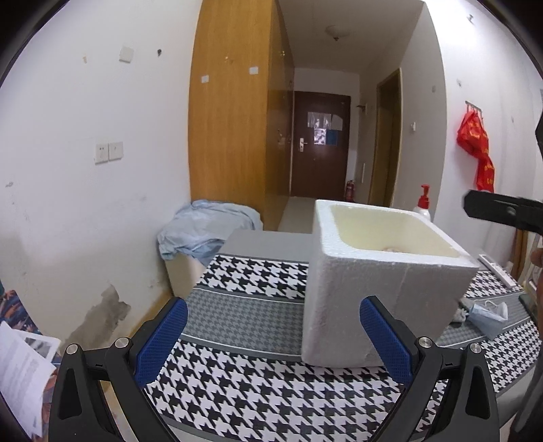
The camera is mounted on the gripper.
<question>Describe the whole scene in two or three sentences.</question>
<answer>An open white box stands on a table covered with a black-and-white patterned cloth, with blue-tipped gripper fingers in the foreground. Behind it are white walls, a tall wooden panel like the side of a wardrobe, and a dark brown door. A bin with a pale bag over it sits to the left, and a red bag hangs on the right.</answer>
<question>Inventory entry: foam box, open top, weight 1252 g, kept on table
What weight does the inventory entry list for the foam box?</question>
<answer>1252 g</answer>
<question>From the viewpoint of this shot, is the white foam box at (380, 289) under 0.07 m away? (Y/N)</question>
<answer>N</answer>
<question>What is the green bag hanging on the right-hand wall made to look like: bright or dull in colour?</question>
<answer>Bright, but it's red, not green.</answer>
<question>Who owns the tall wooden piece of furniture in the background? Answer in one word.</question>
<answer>Unknown</answer>
